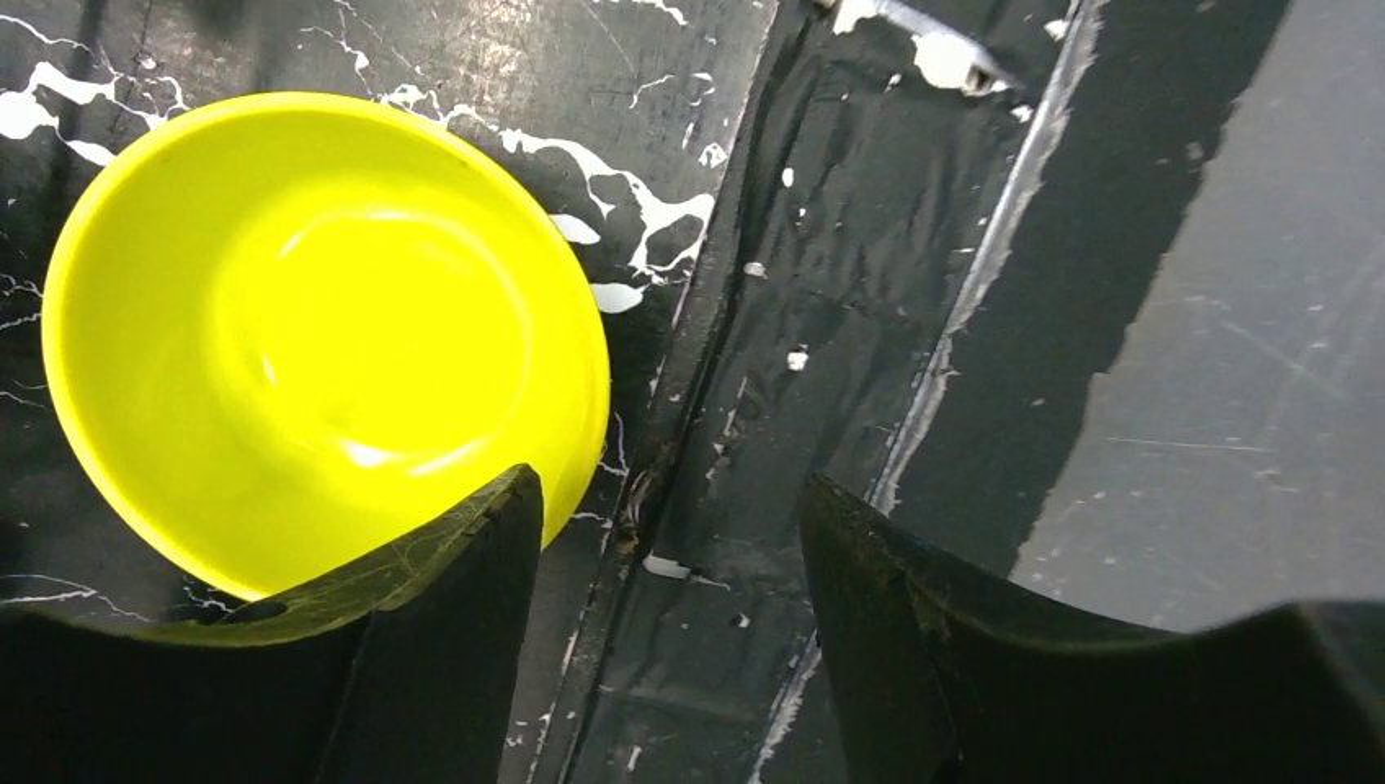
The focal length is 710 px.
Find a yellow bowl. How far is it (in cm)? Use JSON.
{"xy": [324, 342], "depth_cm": 18.3}
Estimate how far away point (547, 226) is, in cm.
14.1
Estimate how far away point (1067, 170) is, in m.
0.197
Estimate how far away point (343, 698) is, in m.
0.060
